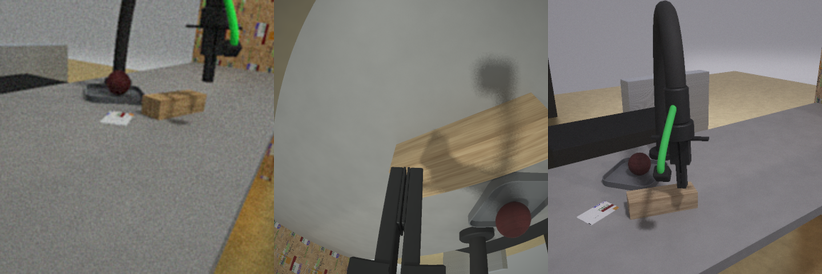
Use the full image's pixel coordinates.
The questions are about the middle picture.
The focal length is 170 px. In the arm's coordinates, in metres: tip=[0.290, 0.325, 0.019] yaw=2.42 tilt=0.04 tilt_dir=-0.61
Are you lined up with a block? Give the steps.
Block: pixel (480, 146)
Where the gripper would land: (418, 113)
Error right in the image ≈ 0.057 m
Error up in the image ≈ -0.003 m
Image right, in the arm's axes = (cos(yaw), sin(yaw)) = (cos(2.42), sin(2.42)) = (-0.751, 0.661)
Image up, in the arm's axes = (-sin(yaw), cos(yaw)) = (-0.661, -0.751)
Move = error right × image right + error up × image up = 0.057 × (-0.751, 0.661) + (-0.003) × (-0.661, -0.751) = (-0.041, 0.040) m
Target = tip + move = (0.290, 0.325) + (-0.041, 0.040) = (0.249, 0.365) m
Distance to move = √((-0.041)² + 0.040²) = 0.057 m
Lined up (within 0.02 m)? 0.057 ≥ 0.02, so no
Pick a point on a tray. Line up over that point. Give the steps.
Tray: pixel (515, 193)
Where the gripper would land: (418, 113)
Error right in the image ≈ 0.167 m
Error up in the image ≈ -0.141 m
Image right, in the arm's axes = (cos(yaw), sin(yaw)) = (cos(2.42), sin(2.42)) = (-0.751, 0.661)
Image up, in the arm's axes = (-sin(yaw), cos(yaw)) = (-0.661, -0.751)
Move = error right × image right + error up × image up = 0.167 × (-0.751, 0.661) + (-0.141) × (-0.661, -0.751) = (-0.032, 0.216) m
Target = tip + move = (0.290, 0.325) + (-0.032, 0.216) = (0.258, 0.541) m
Distance to move = √((-0.032)² + 0.216²) = 0.218 m
Lined up before the move (within 0.02 m)? 0.218 ≥ 0.02, so no
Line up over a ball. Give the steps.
Ball: pixel (513, 220)
Where the gripper would land: (418, 113)
Error right in the image ≈ 0.156 m
Error up in the image ≈ -0.152 m
Image right, in the arm's axes = (cos(yaw), sin(yaw)) = (cos(2.42), sin(2.42)) = (-0.751, 0.661)
Image up, in the arm's axes = (-sin(yaw), cos(yaw)) = (-0.661, -0.751)
Move = error right × image right + error up × image up = 0.156 × (-0.751, 0.661) + (-0.152) × (-0.661, -0.751) = (-0.017, 0.217) m
Target = tip + move = (0.290, 0.325) + (-0.017, 0.217) = (0.273, 0.542) m
Distance to move = √((-0.017)² + 0.217²) = 0.218 m
Lined up before the move (within 0.02 m)? 0.218 ≥ 0.02, so no
